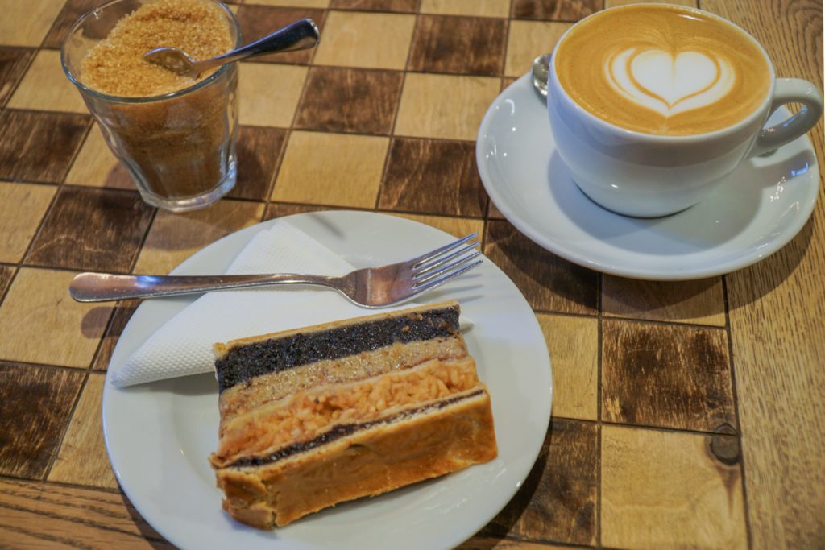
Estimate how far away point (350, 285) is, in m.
0.47
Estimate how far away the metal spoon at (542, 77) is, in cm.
54.9
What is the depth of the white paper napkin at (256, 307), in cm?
46.2
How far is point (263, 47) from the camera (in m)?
0.51
